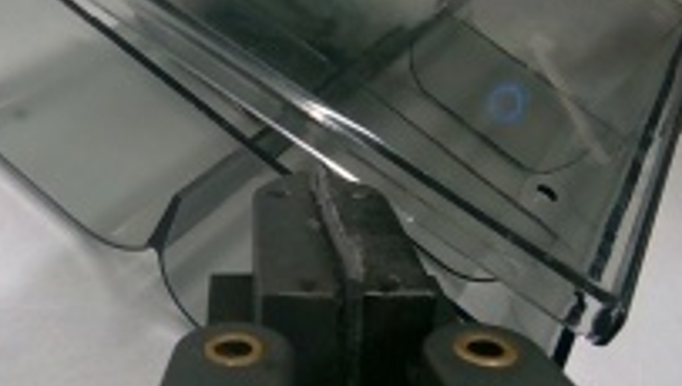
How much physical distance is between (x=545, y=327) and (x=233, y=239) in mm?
50

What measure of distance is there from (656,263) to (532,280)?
0.481ft

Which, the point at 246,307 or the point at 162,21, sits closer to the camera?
the point at 246,307

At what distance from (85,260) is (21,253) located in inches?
0.47

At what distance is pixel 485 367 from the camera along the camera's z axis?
0.07 m

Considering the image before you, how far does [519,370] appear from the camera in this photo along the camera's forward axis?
7.3cm

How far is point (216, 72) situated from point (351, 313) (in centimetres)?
5.0

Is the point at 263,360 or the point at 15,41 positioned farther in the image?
the point at 15,41

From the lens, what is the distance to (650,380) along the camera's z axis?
0.619 ft

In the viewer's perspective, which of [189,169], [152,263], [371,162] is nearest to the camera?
[371,162]

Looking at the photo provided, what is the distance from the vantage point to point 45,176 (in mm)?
136

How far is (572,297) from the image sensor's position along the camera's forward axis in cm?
9.8

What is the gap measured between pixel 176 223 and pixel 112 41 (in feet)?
0.10

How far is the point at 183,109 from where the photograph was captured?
0.11 metres

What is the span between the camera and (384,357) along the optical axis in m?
0.08

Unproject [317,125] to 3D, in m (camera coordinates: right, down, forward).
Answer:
(-0.003, -0.009, 0.099)

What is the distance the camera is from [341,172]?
10.1cm

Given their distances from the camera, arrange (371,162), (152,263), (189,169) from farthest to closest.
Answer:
(152,263) → (189,169) → (371,162)

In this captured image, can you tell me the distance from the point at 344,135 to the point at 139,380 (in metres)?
0.06

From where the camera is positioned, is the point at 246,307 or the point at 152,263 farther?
the point at 152,263

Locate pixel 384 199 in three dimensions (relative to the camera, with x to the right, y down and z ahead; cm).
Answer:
(0.5, 0.1, 9.9)

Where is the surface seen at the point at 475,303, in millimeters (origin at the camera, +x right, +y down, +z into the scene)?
(17, 15, 99)

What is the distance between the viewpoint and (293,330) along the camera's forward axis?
78 mm
